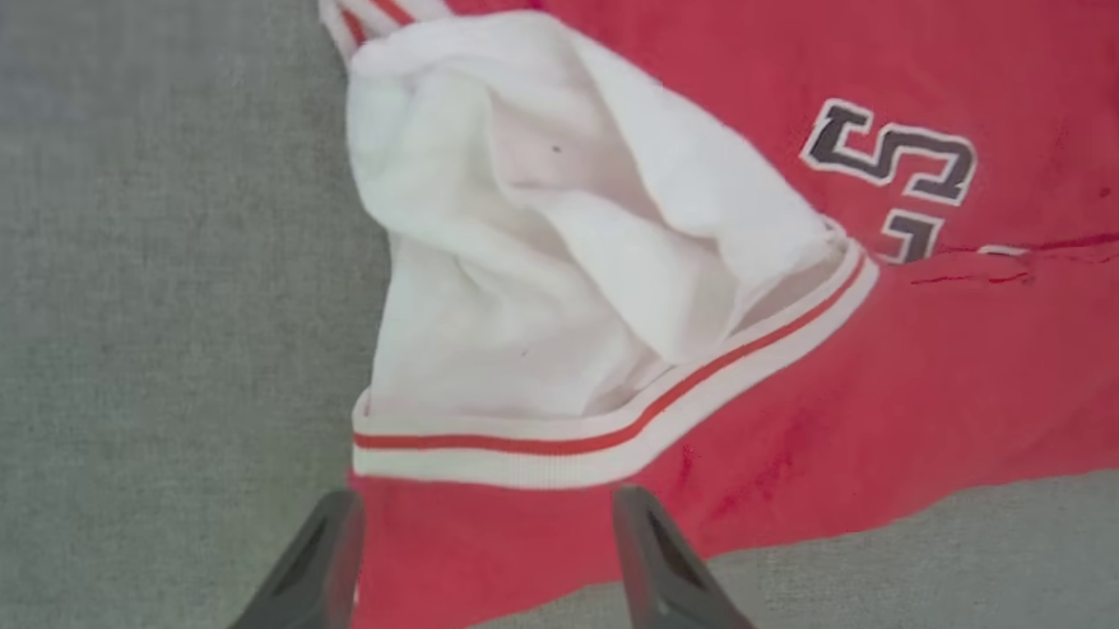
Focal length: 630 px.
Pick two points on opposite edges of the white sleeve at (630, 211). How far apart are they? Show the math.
Real size: about 10.3 cm
Edges: (379, 223), (805, 203)
Size in pixels = sqrt((805 - 379)^2 + (223 - 203)^2) = 426 px
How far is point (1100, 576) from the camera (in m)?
0.251
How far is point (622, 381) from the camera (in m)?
0.153
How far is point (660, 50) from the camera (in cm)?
17.7
